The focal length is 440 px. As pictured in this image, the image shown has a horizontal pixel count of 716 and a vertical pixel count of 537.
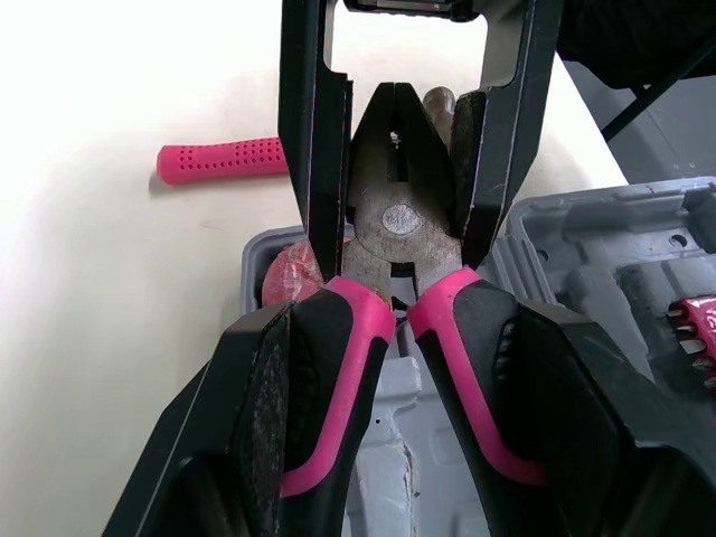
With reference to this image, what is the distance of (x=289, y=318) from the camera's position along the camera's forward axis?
0.084m

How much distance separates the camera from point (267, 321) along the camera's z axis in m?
0.079

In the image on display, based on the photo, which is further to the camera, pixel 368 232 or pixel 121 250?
pixel 121 250

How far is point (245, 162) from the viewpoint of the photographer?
0.841 feet

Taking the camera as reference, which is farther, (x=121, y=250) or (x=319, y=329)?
(x=121, y=250)

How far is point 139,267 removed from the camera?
0.787 ft

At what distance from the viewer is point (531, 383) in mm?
72

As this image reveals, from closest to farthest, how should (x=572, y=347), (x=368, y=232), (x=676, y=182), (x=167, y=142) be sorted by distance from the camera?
(x=572, y=347) < (x=368, y=232) < (x=676, y=182) < (x=167, y=142)

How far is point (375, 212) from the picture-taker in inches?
3.99

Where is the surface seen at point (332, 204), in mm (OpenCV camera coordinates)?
(-6, -14, 95)

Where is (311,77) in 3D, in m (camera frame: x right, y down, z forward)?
(-0.010, -0.039, 0.090)

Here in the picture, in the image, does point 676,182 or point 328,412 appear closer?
point 328,412

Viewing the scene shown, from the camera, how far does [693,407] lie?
0.580 feet

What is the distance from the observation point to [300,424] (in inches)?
2.88

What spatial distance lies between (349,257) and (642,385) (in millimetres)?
58

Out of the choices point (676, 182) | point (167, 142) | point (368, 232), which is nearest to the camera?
point (368, 232)

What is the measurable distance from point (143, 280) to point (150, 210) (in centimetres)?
4.7

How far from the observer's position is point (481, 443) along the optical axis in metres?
0.070

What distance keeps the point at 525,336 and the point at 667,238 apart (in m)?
0.187

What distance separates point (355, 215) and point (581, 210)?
162 mm

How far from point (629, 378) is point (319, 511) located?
0.050m

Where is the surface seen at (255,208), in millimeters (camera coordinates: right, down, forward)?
(-60, -34, 253)
